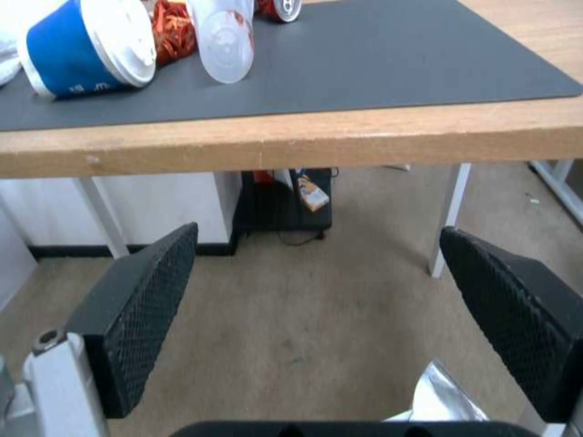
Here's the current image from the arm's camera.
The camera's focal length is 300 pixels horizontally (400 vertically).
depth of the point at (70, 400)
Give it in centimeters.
6
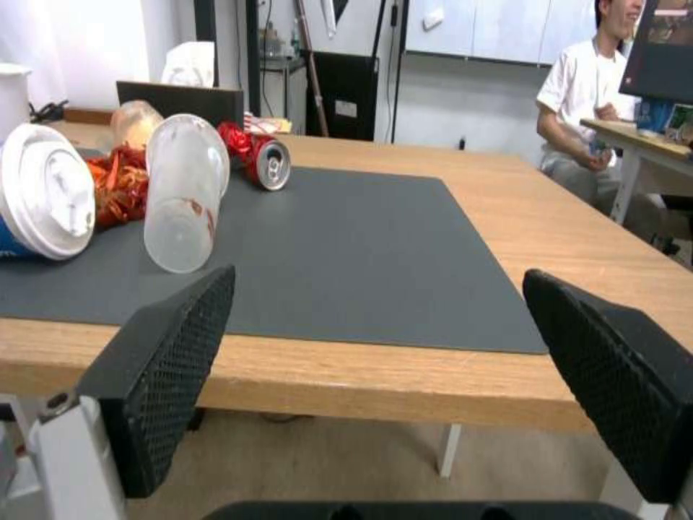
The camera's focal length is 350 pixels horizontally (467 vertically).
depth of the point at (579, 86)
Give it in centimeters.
164
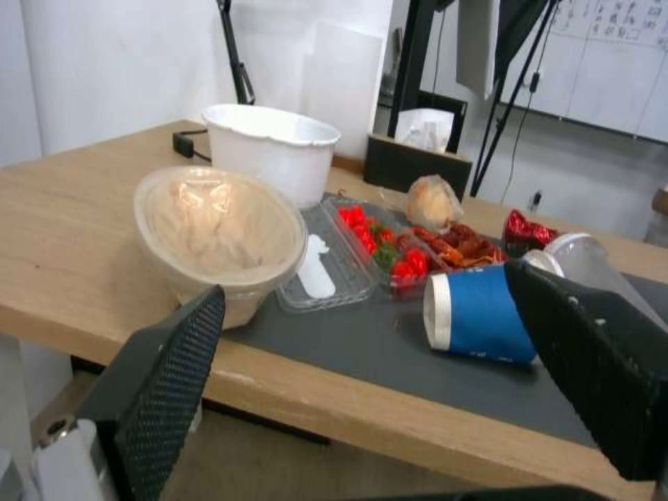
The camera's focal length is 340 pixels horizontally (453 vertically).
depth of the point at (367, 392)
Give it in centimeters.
26
